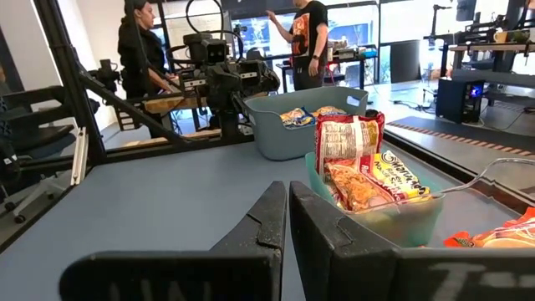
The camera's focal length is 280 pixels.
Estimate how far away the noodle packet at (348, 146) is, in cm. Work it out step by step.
True span ≈ 9.9 cm
Endpoints: (316, 148), (380, 145)
Apparent span = √((380 − 316)² + (148 − 145)²) = 64 px
Distance = focal length × true span ÷ apparent span = 280 × 9.9 ÷ 64 = 43.3 cm
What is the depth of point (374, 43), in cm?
476.3
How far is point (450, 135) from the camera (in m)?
2.94
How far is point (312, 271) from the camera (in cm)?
7.7
